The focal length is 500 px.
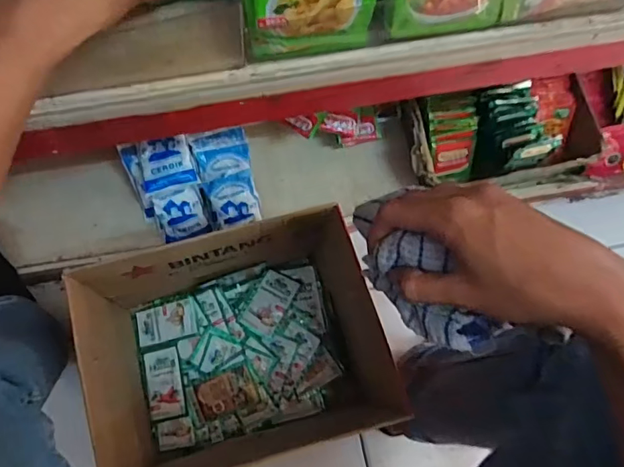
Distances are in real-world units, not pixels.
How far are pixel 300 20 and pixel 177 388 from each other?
579 millimetres

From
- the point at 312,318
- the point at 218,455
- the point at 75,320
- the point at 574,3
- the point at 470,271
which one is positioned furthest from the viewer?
the point at 312,318

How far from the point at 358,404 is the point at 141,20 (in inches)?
23.08

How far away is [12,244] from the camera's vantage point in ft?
2.356

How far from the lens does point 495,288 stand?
0.975 ft

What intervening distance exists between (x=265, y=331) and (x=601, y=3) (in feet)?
1.840

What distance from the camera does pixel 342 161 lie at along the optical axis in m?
0.818

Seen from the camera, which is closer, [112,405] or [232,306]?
[112,405]

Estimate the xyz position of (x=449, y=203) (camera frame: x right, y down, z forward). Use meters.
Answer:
(0.082, -0.018, 0.310)

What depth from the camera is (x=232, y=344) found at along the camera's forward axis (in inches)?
29.40

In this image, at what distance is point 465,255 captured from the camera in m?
0.305

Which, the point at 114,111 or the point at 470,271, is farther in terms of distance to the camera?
the point at 114,111

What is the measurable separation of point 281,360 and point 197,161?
321 millimetres

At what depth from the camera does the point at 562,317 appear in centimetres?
28.1

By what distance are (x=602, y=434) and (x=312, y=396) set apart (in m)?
0.468

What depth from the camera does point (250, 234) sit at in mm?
584

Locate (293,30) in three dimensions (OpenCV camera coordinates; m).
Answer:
(-0.014, -0.143, 0.347)

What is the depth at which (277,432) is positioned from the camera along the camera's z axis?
717mm

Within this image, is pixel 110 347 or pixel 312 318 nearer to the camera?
pixel 110 347

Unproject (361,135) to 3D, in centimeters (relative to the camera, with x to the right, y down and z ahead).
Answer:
(7.5, -15.4, 78.3)

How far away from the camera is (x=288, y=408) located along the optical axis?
72.9 cm

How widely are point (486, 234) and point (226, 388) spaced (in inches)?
21.20

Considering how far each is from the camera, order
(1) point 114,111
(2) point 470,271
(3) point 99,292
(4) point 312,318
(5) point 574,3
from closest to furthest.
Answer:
(2) point 470,271, (1) point 114,111, (5) point 574,3, (3) point 99,292, (4) point 312,318
